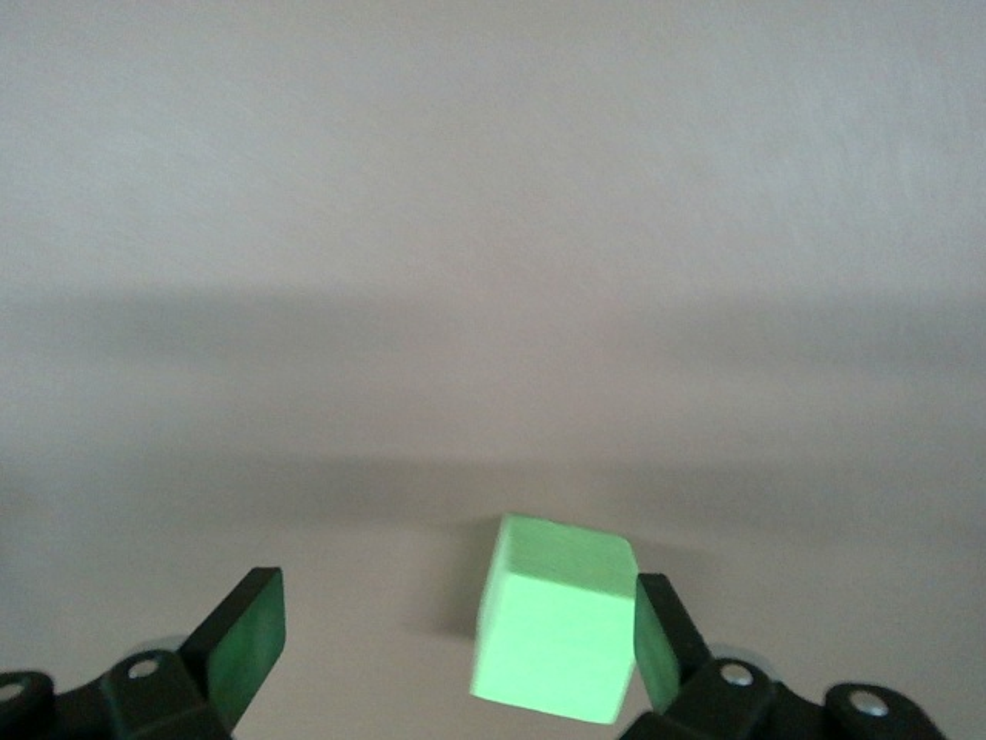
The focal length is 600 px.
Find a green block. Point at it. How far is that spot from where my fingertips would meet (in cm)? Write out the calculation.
Where the fingertips would meet: at (460, 602), depth ~ 16.4 cm
Green block: at (556, 640), depth ~ 23.5 cm
Ahead = object depth - fingertip depth = 23.5 - 16.4 = 7.1 cm
Right of the fingertips ~ 3.4 cm
Down from the fingertips ~ 4.2 cm
Distance = sqrt(ahead**2 + right**2 + down**2) = sqrt(7.1**2 + 3.4**2 + 4.2**2) = 8.9 cm
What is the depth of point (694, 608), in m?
0.295
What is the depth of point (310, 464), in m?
0.286
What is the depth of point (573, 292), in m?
0.262
